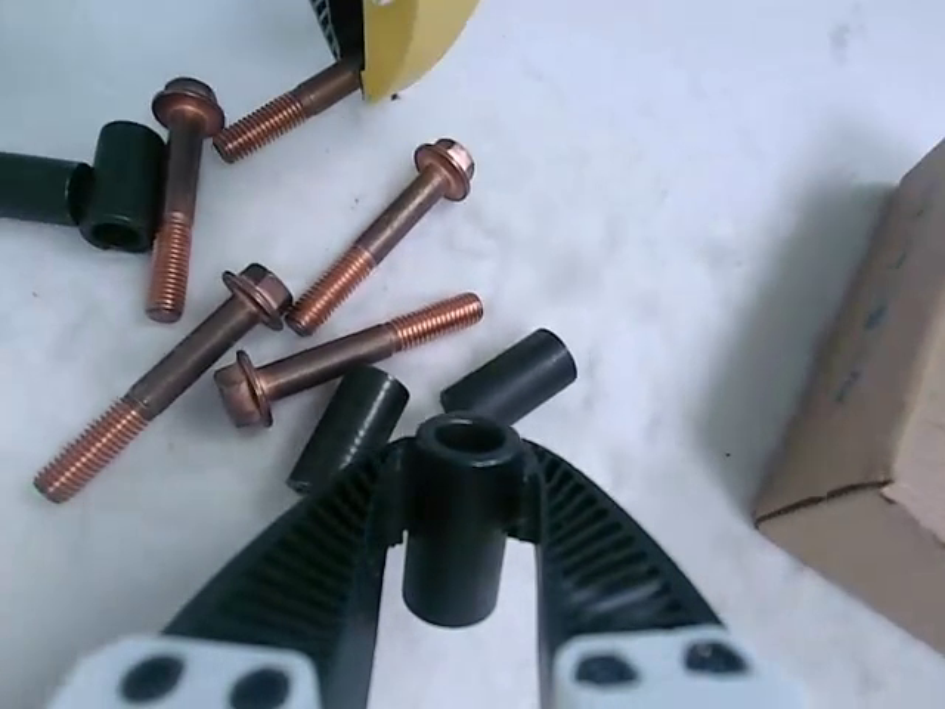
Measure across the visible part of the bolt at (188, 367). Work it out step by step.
True size ≈ 7.2 cm
Opposite edges: (68, 498), (274, 276)
Apparent size = √((274 − 68)² + (498 − 276)²) = 303 px
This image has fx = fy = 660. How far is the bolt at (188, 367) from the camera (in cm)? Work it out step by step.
Distance = focal length × true size ÷ apparent size = 660 × 7.2 ÷ 303 = 15.7 cm
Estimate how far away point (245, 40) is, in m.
0.227
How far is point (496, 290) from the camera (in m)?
0.204
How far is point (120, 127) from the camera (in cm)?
18.6
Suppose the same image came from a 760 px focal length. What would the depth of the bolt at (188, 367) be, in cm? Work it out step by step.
Distance = focal length × true size ÷ apparent size = 760 × 7.2 ÷ 303 = 18.1 cm
